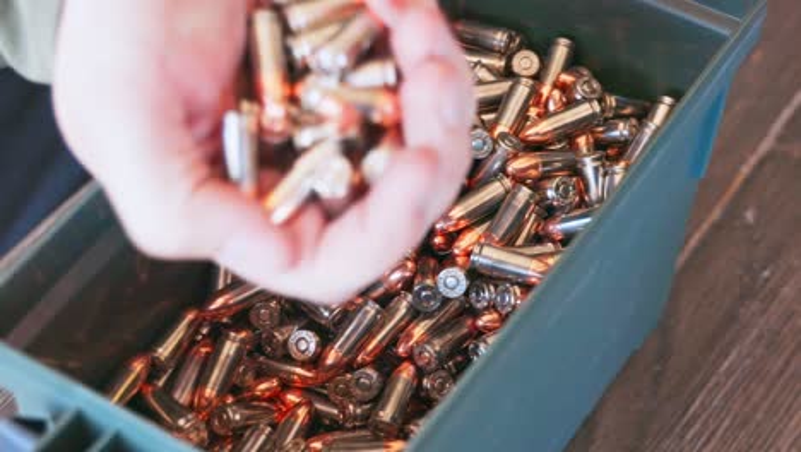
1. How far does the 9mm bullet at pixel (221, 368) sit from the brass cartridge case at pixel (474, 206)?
About 9.5 centimetres
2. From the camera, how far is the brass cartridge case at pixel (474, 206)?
About 52.0 centimetres
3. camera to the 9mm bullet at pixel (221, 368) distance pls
About 50.1 centimetres
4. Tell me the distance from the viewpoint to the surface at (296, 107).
About 43.9 centimetres
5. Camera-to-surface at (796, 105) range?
About 63.4 centimetres
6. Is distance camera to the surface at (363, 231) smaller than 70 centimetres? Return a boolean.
True
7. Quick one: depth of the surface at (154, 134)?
About 40.1 centimetres
